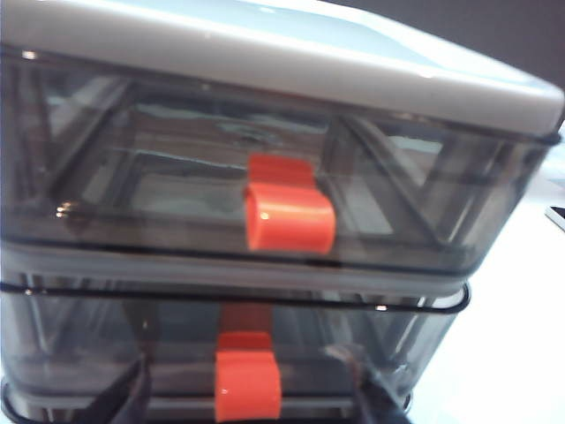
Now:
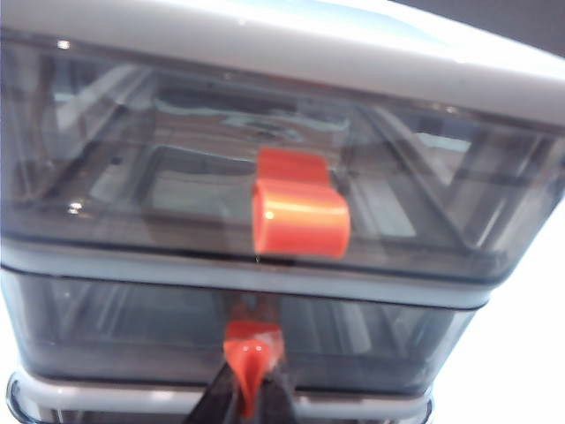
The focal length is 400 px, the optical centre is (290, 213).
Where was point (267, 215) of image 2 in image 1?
[262, 216]
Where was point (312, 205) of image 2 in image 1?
[300, 205]
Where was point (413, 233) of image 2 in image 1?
[390, 231]
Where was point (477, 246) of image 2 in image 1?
[448, 241]
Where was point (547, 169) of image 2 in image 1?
[510, 168]
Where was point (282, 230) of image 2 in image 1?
[274, 228]
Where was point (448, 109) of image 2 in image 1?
[420, 118]
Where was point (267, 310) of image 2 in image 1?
[257, 304]
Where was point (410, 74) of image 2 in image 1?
[385, 88]
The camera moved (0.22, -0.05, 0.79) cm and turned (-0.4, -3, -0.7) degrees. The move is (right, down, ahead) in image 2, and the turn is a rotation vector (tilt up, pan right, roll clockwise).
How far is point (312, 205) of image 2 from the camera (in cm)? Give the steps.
Same point in image 1: (300, 205)
Lens distortion: small
Without the rotation = (300, 205) rotated by (0.4, 3, 0.7) degrees = (321, 202)
Shift in x = 321 - 312 = 9 px, too small to triangulate
Depth by eye ≈ 7.2 cm
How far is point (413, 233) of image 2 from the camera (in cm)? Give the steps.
Same point in image 1: (390, 231)
Lens distortion: small
Without the rotation = (390, 231) rotated by (0.4, 3, 0.7) degrees = (412, 230)
Shift in y = 230 - 233 = -3 px, too small to triangulate
Depth by eye ≈ 9.4 cm
